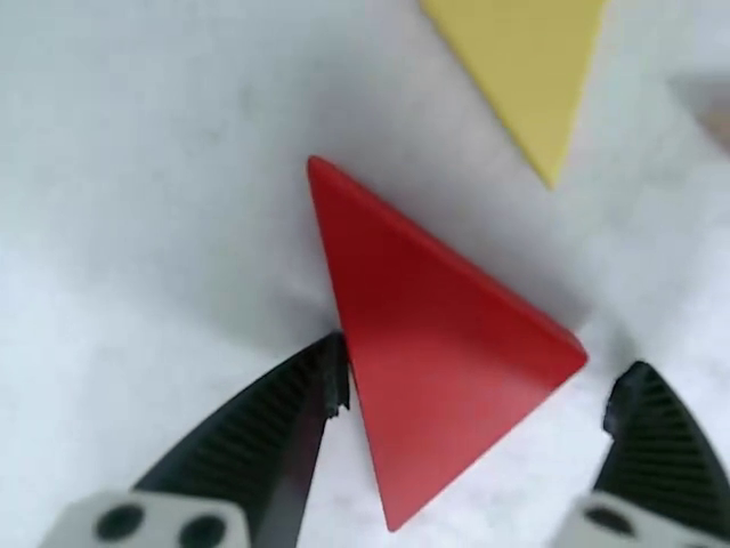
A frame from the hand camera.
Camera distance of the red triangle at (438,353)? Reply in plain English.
Measured from the camera, the red triangle at (438,353) is 12.4 cm away.
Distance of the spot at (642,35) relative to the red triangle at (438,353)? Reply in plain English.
The direct distance between the red triangle at (438,353) and the spot at (642,35) works out to 7.9 cm.
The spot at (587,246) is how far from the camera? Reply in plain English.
The spot at (587,246) appears at a camera distance of 12.2 cm.
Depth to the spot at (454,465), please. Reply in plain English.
The spot at (454,465) is at a depth of 13.8 cm.
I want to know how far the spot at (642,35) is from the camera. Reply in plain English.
In camera coordinates, the spot at (642,35) has a depth of 10.1 cm.
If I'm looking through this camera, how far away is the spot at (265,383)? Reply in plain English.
From the look of it, the spot at (265,383) is 10.8 cm from the camera.
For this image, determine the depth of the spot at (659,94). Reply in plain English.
From the lens, the spot at (659,94) is about 10.6 cm away.
